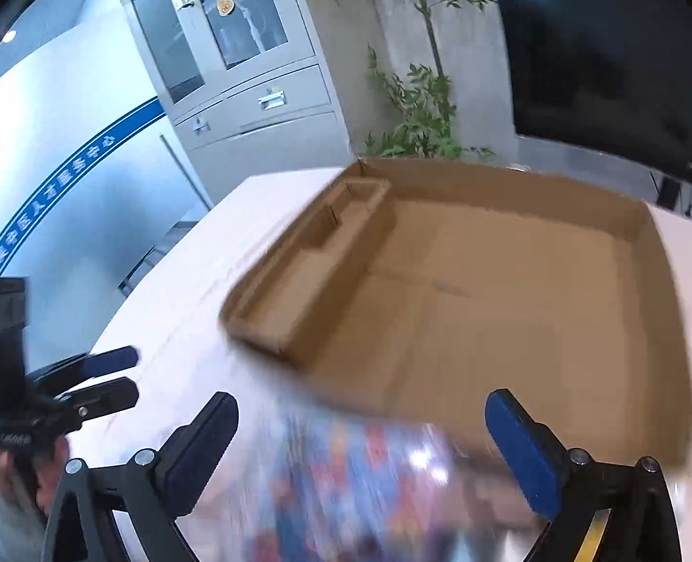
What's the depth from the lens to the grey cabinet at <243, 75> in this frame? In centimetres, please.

71.3 centimetres

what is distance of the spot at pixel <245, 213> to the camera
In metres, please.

0.641 metres

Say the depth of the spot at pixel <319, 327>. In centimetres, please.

31.6 centimetres

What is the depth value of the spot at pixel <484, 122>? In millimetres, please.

827 millimetres

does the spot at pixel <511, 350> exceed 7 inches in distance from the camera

yes

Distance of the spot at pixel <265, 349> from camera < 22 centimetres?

no

